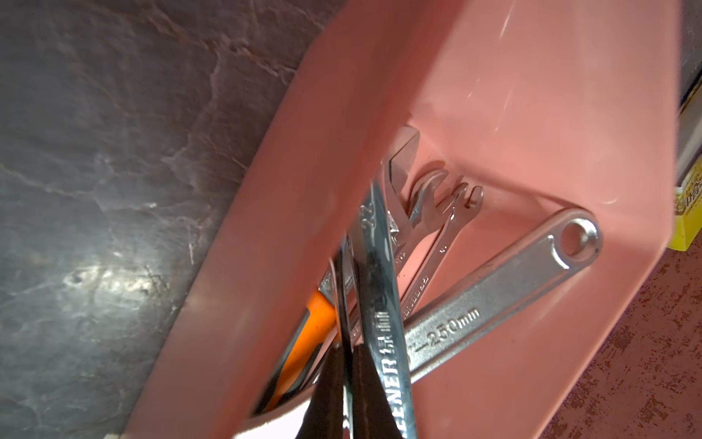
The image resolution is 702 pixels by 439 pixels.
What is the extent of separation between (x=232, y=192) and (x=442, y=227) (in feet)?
0.404

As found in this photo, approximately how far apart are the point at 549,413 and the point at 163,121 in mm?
207

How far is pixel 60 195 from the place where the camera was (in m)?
0.076

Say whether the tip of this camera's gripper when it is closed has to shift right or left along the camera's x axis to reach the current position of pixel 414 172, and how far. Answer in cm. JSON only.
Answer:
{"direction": "right", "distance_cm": 3.6}

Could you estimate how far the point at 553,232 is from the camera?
116 mm

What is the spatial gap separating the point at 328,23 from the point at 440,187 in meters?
0.098

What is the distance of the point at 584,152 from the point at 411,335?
0.106 metres

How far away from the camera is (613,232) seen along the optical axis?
0.118 meters

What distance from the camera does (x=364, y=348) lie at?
0.089m

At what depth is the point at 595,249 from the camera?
0.380ft

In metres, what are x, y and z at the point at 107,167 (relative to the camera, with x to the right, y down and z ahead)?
(-0.078, -0.015, 0.080)

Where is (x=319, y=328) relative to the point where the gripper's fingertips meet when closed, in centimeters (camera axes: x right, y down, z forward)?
(-1.5, 0.6, 3.8)

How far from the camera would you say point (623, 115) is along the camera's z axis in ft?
0.288

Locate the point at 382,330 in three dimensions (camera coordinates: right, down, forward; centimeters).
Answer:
(1.3, 4.1, 9.5)

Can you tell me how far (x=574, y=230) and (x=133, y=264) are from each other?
19.2 centimetres

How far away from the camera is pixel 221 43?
83 mm

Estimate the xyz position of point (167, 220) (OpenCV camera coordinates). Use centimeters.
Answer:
(-6.8, 0.1, 9.3)

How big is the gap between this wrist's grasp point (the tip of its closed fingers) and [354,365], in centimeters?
1.3

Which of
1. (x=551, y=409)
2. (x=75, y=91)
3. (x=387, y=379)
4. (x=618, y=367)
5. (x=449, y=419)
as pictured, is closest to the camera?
(x=75, y=91)

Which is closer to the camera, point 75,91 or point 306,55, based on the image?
point 75,91

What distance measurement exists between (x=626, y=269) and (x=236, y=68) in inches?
7.45

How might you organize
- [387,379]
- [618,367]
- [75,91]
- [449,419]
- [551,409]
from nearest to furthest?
[75,91], [387,379], [551,409], [449,419], [618,367]

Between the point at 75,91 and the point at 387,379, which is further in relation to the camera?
the point at 387,379

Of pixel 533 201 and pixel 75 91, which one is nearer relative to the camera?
pixel 75 91

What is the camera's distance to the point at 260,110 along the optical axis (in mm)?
95

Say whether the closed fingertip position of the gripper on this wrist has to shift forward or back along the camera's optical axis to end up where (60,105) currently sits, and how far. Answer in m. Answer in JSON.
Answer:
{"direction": "back", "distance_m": 0.024}

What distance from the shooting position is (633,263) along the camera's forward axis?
0.378 ft
